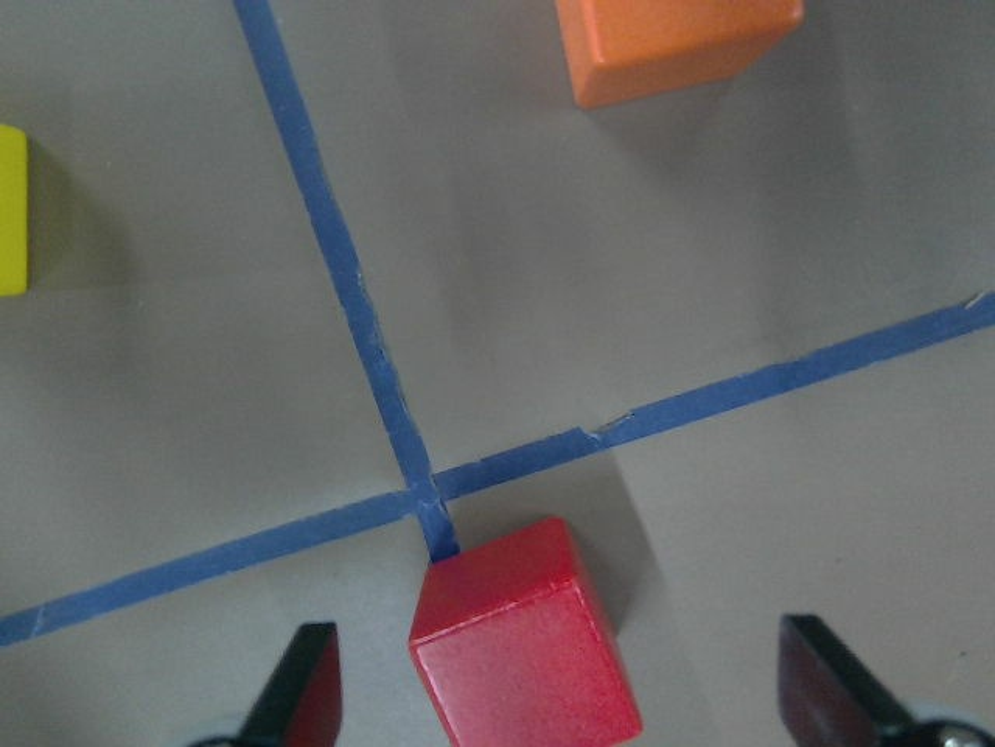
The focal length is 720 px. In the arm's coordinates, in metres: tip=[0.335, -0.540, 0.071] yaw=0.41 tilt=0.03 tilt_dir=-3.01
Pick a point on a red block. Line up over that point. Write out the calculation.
Red block: pixel (513, 641)
Spot straight below the gripper: (550, 592)
Error right in the picture ≈ -0.009 m
Error up in the picture ≈ -0.013 m
Picture right, in the arm's axes = (cos(yaw), sin(yaw)) = (cos(0.41), sin(0.41)) = (0.917, 0.399)
Picture up, in the arm's axes = (-sin(yaw), cos(yaw)) = (-0.399, 0.917)
Move = error right × picture right + error up × picture up = -0.009 × (0.917, 0.399) + (-0.013) × (-0.399, 0.917) = (-0.003, -0.016) m
New position = tip + move = (0.335, -0.540) + (-0.003, -0.016) = (0.332, -0.556) m
Distance to move = √((-0.003)² + (-0.016)²) = 0.016 m
Already lined up (within 0.02 m)? 0.016 < 0.02, so yes
